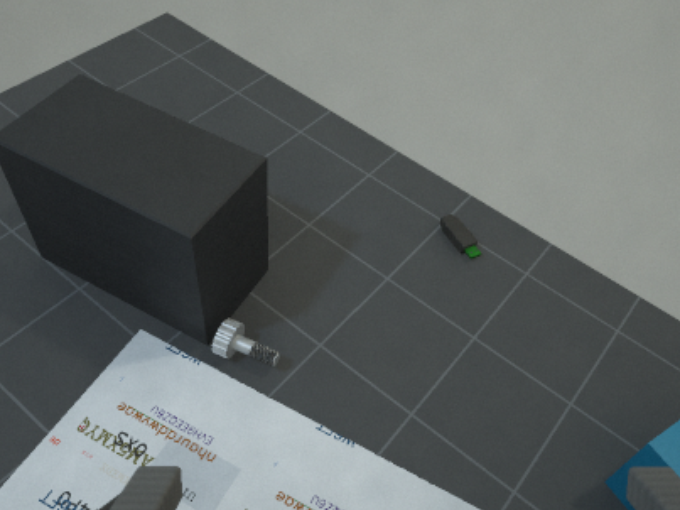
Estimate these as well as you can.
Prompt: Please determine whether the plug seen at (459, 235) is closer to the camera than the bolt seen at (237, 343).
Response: no

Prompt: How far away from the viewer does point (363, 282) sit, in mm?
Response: around 371 millimetres

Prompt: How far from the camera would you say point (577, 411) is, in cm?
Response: around 33.0 centimetres

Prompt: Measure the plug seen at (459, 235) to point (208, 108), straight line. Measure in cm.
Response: around 19.6 centimetres

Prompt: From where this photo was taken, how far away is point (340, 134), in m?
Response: around 0.449 metres

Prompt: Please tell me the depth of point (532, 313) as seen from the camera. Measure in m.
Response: around 0.366 metres

